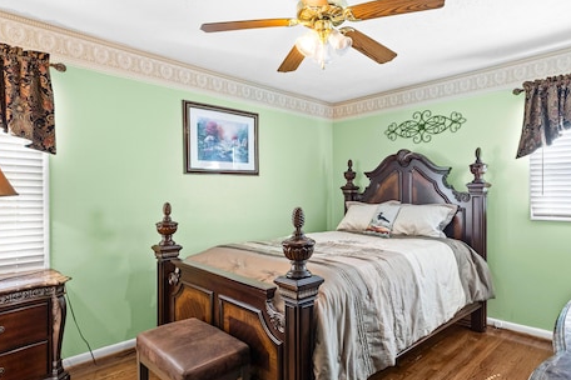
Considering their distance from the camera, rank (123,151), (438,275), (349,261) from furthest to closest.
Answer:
(123,151), (438,275), (349,261)

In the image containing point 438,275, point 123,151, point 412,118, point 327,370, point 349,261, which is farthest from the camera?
point 412,118

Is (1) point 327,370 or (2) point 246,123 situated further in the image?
(2) point 246,123

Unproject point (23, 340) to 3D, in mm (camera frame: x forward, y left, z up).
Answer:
(2331, 1580, -926)

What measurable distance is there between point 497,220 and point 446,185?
598 mm

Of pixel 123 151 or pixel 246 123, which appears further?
pixel 246 123

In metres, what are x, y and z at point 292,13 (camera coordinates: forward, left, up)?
(2.45, -0.06, 1.22)

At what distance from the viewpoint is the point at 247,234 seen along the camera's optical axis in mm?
3944

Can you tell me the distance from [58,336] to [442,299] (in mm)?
2674

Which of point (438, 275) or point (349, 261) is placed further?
point (438, 275)

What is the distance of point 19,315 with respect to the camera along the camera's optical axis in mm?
2315

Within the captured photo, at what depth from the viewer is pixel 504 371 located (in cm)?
239

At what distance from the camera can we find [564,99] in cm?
271

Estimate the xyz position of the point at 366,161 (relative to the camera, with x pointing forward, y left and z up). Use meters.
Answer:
(4.40, -1.06, 0.36)

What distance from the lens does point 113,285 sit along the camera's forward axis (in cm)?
310

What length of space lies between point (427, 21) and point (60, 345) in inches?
130

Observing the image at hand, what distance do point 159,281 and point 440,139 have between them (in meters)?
3.04

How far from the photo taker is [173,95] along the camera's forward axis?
346cm

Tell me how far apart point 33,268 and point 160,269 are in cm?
91

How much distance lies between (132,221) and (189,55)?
1.57 m

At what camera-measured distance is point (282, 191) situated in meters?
4.27

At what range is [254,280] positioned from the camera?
2.06m

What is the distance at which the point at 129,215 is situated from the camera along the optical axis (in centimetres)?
319
